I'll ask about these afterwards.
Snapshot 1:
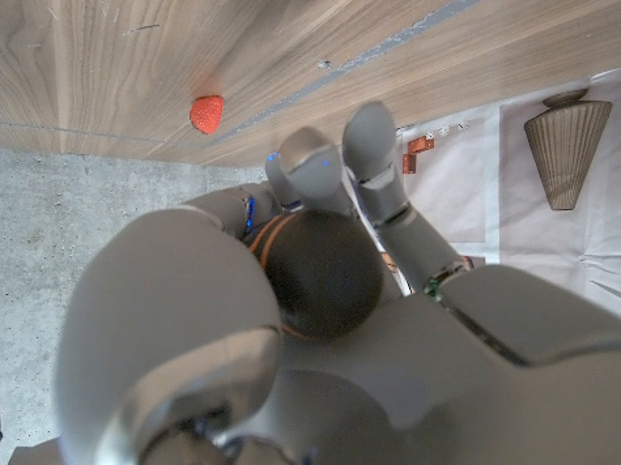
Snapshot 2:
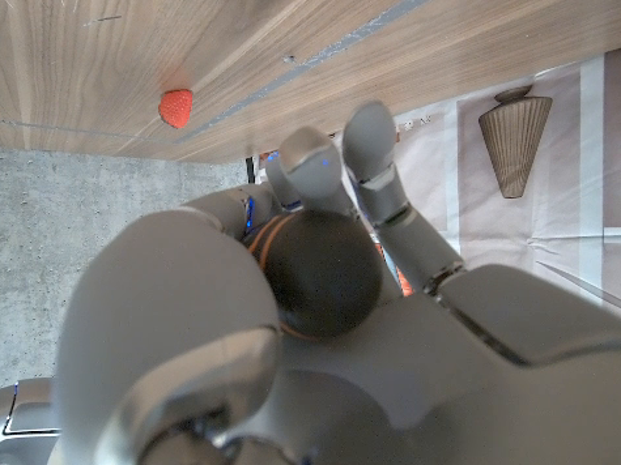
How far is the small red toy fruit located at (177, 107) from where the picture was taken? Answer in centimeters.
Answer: 36.4 centimeters
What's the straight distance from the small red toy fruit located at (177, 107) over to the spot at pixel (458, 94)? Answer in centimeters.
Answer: 40.9 centimeters
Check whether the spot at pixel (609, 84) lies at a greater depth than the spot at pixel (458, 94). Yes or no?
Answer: No
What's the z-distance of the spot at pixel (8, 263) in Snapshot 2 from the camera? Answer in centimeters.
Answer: 57.6 centimeters
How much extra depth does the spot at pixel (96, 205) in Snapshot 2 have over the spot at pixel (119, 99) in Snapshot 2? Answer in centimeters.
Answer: 32.5 centimeters
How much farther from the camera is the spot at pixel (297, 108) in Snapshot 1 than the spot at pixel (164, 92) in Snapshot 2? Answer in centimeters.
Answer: 6.9 centimeters
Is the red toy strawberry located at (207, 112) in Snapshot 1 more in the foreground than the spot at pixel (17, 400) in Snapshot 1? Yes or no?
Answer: Yes
